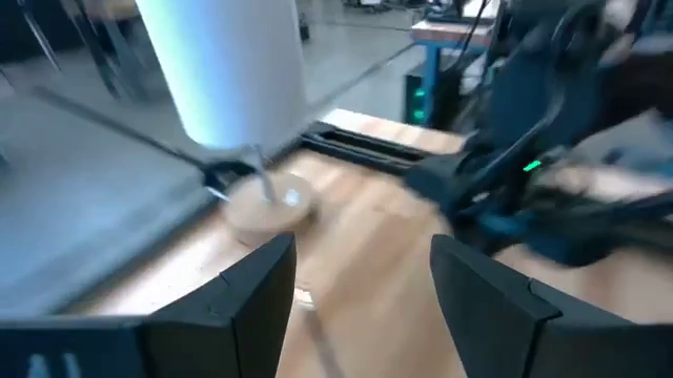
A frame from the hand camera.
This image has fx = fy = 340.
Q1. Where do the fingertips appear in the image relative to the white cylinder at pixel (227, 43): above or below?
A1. below

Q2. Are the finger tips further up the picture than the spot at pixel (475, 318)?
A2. yes

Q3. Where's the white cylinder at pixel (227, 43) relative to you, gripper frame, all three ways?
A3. 4.5 inches to the left / 3.1 inches up / 9.8 inches forward

